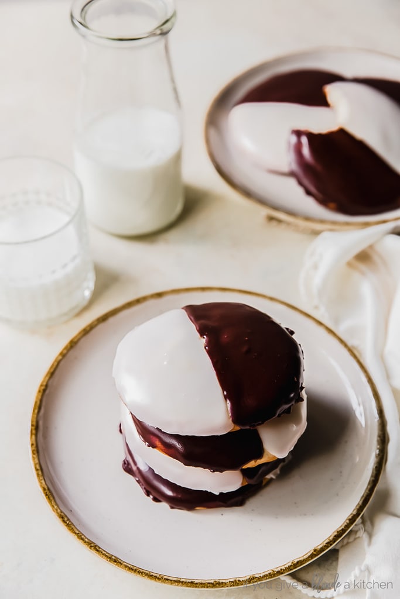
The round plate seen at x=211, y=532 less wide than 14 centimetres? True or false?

false

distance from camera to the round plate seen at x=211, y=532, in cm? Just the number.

60.3

